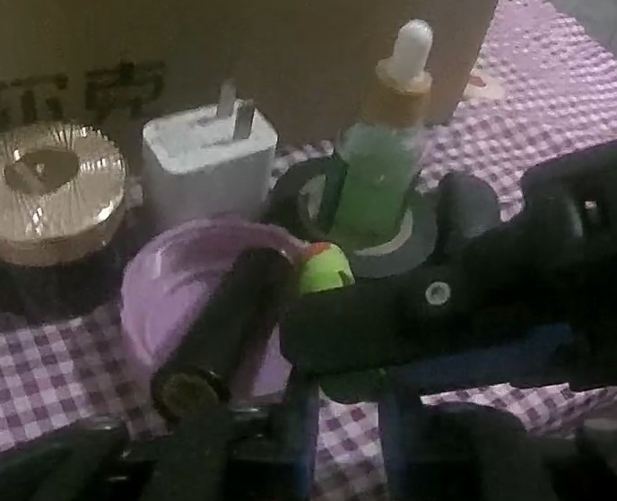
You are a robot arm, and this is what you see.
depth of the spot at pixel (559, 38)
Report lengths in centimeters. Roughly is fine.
46
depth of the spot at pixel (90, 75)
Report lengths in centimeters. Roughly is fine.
24
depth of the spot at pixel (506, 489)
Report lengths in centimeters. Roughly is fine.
8
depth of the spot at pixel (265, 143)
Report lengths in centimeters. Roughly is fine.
24
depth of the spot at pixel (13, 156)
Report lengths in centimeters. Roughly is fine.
22
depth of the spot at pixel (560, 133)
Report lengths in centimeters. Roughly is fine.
36
